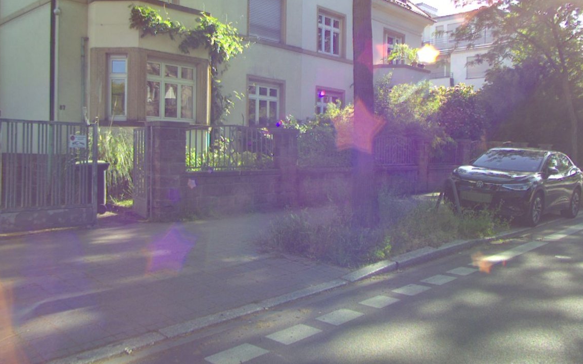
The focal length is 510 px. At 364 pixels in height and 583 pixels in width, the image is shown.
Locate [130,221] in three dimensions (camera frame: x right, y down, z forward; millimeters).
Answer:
(-2898, 695, 8848)

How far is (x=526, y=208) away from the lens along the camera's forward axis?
36.7ft

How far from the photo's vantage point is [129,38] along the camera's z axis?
41.7ft

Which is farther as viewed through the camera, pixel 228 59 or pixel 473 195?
pixel 228 59

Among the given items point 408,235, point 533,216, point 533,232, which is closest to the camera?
point 408,235

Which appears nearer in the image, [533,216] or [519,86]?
[533,216]

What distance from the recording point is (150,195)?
363 inches

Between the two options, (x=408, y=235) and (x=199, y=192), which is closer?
(x=408, y=235)

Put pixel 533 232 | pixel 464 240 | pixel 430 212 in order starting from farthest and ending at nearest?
pixel 533 232 > pixel 430 212 > pixel 464 240

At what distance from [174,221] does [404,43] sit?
17647 mm

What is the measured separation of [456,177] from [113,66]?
36.1 feet

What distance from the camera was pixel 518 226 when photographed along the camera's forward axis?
429 inches

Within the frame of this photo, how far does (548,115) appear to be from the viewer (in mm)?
27688

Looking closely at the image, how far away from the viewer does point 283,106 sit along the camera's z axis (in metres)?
19.2

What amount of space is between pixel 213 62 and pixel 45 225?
9452 mm

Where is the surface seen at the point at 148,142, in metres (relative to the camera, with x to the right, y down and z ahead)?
(-2.65, -0.69, 9.08)

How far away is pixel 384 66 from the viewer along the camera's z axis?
77.2 ft

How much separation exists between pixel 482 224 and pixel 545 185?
9.69 ft

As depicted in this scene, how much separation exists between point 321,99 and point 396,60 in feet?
21.0

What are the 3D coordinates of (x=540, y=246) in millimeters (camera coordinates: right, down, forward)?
(3982, 983, 8892)

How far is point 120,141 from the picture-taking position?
40.1 feet

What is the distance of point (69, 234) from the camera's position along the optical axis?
7.30 metres

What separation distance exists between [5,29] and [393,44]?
1774 centimetres
